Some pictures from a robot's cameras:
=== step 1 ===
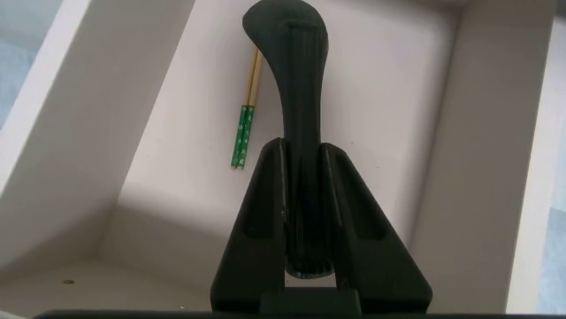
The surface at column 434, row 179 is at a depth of 30 centimetres.
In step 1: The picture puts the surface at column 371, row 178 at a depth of 33 centimetres.
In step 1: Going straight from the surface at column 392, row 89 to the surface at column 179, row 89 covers 25 centimetres.
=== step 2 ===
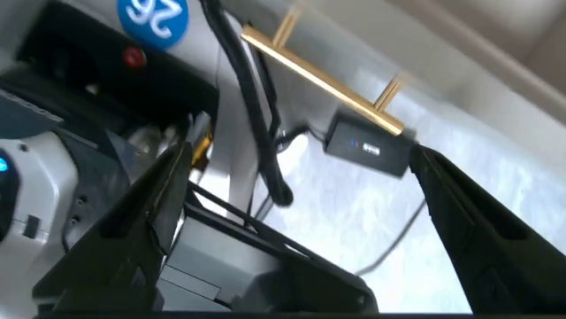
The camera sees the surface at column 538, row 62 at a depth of 25 centimetres.
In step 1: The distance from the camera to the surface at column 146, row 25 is 27 centimetres.
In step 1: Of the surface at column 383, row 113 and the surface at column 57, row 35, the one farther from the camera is the surface at column 383, row 113.
